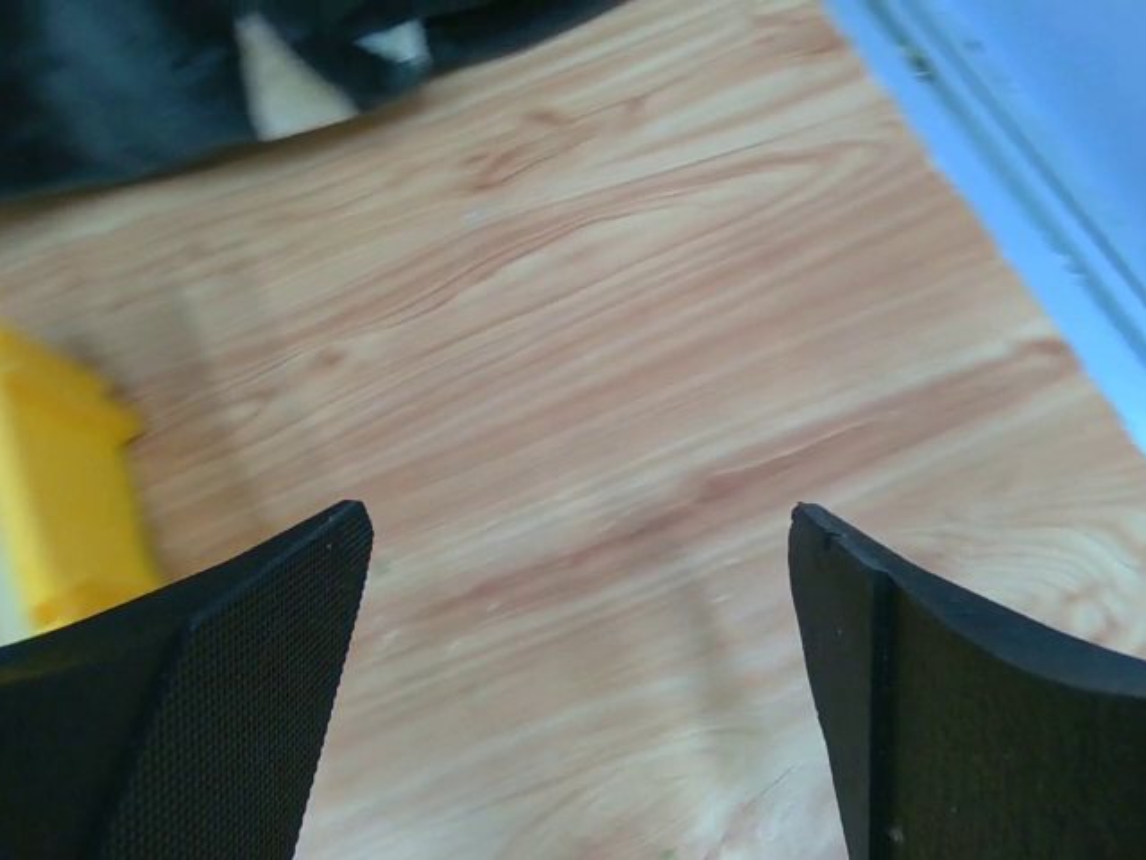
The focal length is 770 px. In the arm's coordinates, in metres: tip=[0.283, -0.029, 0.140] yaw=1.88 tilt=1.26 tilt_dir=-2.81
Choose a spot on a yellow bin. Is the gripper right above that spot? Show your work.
Yellow bin: at (49, 500)
Spot straight below the gripper: (617, 621)
Offset right in the image ≈ -0.161 m
Offset up in the image ≈ 0.025 m
Image right, in the arm's axes = (cos(yaw), sin(yaw)) = (cos(1.88), sin(1.88)) = (-0.304, 0.953)
Image up, in the arm's axes = (-sin(yaw), cos(yaw)) = (-0.953, -0.304)
Move = offset right * image right + offset up * image up = -0.161 * (-0.304, 0.953) + 0.025 * (-0.953, -0.304) = (0.025, -0.161) m
New position = tip + move = (0.283, -0.029) + (0.025, -0.161) = (0.308, -0.190) m
Length of the move = sqrt(0.025^2 + (-0.161)^2) = 0.163 m
Lined up (within 0.02 m)? 0.163 >= 0.02, so no
